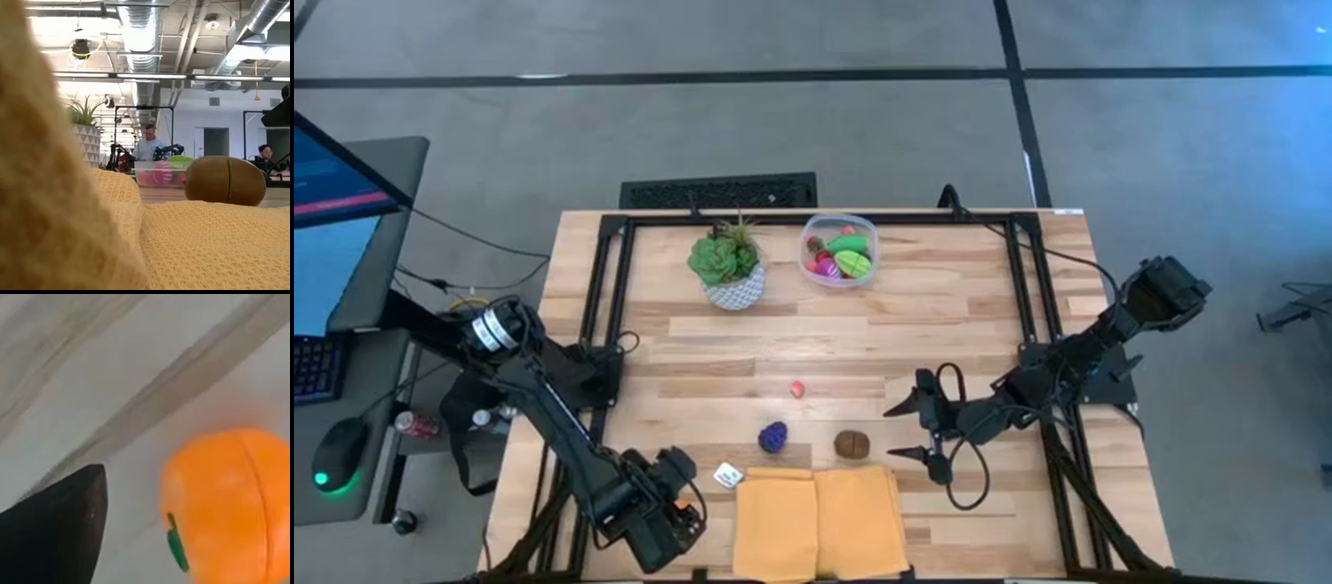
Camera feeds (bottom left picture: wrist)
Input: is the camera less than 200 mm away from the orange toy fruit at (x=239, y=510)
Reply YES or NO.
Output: YES
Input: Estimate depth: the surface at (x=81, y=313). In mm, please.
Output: 160 mm
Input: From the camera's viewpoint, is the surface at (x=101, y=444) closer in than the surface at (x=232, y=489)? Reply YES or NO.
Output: NO
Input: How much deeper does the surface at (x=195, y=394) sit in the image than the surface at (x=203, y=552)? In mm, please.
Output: 33 mm
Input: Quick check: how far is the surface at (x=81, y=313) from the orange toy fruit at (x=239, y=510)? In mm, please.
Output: 86 mm
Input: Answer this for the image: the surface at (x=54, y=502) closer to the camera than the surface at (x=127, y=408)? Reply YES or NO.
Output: YES
